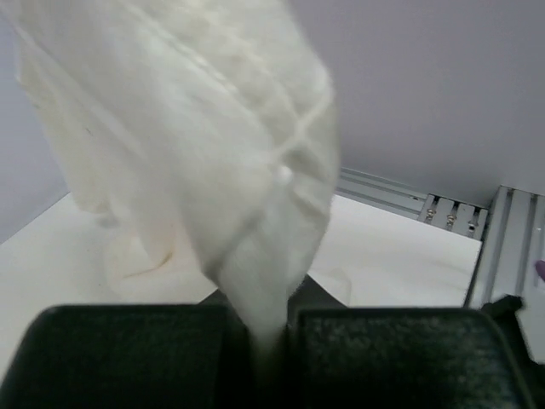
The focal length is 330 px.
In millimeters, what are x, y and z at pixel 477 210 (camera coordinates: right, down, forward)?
(307, 4, 502)

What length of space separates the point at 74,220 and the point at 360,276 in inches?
20.06

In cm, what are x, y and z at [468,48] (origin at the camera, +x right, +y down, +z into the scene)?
(23.4, -19.1, 39.9)

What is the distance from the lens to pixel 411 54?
1.431ft

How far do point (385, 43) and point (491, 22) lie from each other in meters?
0.12

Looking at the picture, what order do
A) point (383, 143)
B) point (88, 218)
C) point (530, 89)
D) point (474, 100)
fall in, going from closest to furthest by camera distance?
point (530, 89) < point (474, 100) < point (383, 143) < point (88, 218)

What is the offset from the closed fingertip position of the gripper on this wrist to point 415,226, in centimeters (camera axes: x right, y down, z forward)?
(20.4, 1.0, 32.8)

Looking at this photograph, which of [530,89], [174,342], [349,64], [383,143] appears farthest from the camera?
[383,143]

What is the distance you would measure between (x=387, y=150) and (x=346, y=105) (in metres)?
0.10

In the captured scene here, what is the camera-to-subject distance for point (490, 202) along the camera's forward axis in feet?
1.66

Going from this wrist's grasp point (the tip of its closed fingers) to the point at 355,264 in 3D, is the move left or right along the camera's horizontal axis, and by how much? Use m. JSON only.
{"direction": "right", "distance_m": 0.110}

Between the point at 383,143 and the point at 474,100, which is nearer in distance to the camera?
the point at 474,100

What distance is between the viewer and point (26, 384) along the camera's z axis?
30 mm

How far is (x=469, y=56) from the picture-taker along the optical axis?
40.3 cm

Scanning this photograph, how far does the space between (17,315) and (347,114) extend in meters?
0.59

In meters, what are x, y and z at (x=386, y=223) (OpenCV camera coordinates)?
(0.163, 0.024, 0.489)

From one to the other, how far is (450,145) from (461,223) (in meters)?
0.12

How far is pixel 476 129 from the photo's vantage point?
0.46 m

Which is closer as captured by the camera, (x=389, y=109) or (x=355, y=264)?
(x=355, y=264)

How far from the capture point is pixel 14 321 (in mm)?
470

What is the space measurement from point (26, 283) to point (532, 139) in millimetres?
759

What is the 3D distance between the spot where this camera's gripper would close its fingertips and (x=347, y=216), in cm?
37.6

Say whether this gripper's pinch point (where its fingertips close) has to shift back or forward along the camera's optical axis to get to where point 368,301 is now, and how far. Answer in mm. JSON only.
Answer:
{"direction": "forward", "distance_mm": 263}

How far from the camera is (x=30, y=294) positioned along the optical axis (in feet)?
1.64

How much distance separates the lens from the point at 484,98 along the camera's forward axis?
0.43 m

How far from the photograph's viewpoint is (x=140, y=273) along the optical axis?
15.25 inches

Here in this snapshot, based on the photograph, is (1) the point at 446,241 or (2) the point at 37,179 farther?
(2) the point at 37,179
